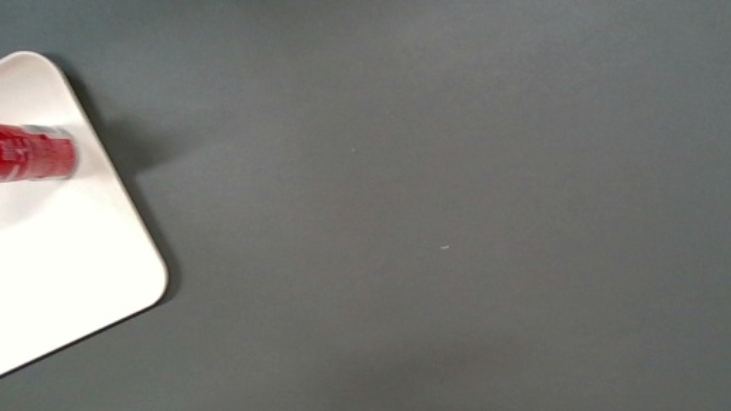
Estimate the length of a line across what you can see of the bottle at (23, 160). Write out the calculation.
True span ≈ 4.7 cm
Edges: (23, 126), (23, 180)
Apparent span = 180 − 126 = 54 px
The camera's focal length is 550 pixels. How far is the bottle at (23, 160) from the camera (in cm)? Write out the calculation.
Distance from the camera = focal length × true span ÷ apparent span = 550 × 4.7 ÷ 54 = 47.9 cm
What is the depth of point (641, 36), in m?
0.487
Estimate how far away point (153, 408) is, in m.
0.583
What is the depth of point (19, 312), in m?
0.568
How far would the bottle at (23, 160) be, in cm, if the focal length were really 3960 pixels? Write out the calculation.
Distance from the camera = focal length × true span ÷ apparent span = 3960 × 4.7 ÷ 54 = 344.7 cm
